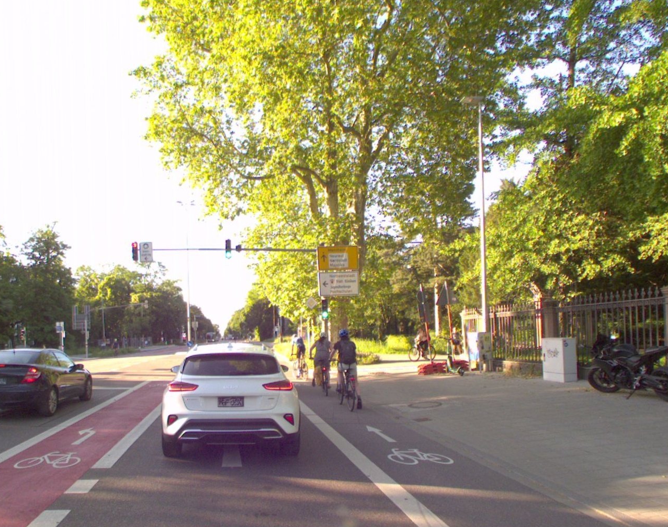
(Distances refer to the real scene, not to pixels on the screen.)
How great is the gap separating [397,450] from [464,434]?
5.14ft

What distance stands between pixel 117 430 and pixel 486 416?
254 inches

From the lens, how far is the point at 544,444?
7.20 m

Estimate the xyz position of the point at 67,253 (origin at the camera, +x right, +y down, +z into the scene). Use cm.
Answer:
(-3511, -171, 6193)

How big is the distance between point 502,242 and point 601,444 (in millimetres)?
10943

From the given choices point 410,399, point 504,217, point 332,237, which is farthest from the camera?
point 332,237

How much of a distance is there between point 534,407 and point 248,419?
617 cm

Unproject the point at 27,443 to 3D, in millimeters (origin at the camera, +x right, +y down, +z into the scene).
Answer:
(-4611, 2636, 6644)

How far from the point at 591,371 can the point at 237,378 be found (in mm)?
8141

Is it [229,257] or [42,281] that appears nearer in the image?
[229,257]

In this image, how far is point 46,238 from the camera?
58056mm

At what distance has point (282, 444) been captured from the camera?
629 centimetres

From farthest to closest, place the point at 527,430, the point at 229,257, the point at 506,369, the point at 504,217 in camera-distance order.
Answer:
the point at 229,257 → the point at 504,217 → the point at 506,369 → the point at 527,430

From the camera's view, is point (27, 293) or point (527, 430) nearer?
point (527, 430)

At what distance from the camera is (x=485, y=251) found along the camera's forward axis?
17620 mm

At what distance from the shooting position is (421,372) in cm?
1760

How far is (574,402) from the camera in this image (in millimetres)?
10069

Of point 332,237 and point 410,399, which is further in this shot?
point 332,237

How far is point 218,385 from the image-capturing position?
5860mm

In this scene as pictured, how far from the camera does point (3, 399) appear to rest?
8.37m

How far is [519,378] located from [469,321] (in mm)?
5116

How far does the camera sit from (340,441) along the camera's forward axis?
7428 millimetres

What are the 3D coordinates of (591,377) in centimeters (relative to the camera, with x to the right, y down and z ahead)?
(500, 235, 1123)
